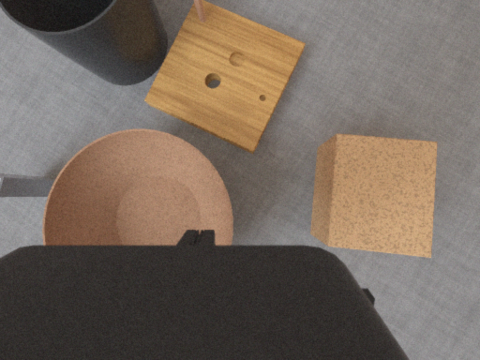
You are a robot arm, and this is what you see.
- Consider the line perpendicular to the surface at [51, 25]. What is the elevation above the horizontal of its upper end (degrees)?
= 4
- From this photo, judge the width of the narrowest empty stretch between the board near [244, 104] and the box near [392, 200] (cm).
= 5
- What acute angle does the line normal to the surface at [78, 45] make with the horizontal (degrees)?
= 2
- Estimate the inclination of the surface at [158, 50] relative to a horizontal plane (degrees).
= 85
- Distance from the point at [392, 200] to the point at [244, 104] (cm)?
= 13
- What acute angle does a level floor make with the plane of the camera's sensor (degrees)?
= 5
